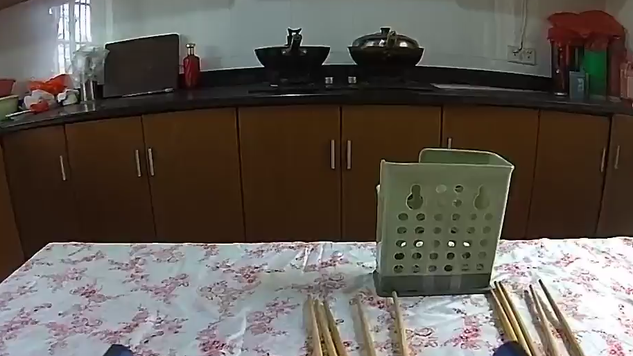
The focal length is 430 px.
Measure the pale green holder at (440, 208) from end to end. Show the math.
Physical span: about 15.2 cm
Edges: (441, 293), (446, 149)
Span in the image = sqrt((446 - 441)^2 + (293 - 149)^2) = 144 px
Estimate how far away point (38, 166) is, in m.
1.538
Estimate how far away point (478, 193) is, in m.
0.388
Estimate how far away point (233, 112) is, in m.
1.468
